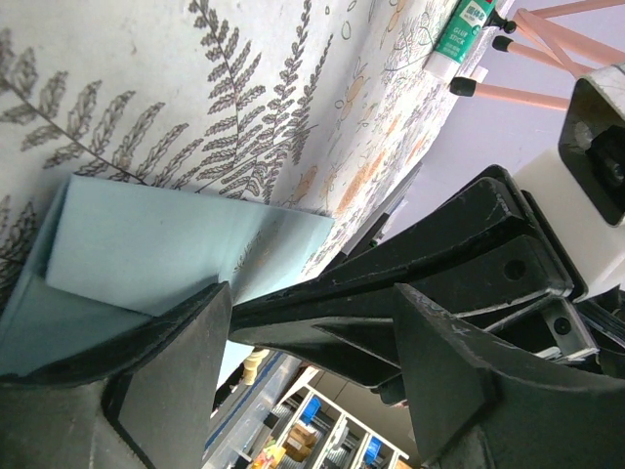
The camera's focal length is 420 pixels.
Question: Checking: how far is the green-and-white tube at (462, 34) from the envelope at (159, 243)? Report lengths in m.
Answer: Best guess: 0.238 metres.

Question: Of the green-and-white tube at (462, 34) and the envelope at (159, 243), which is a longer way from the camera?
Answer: The green-and-white tube is farther.

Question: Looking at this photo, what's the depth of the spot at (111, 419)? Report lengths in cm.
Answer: Somewhere near 6.4 centimetres.

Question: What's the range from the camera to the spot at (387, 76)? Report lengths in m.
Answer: About 0.202 metres from the camera.

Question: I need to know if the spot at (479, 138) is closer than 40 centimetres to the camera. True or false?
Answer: false

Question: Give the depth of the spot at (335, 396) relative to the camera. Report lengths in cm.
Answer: Roughly 478.1 centimetres.

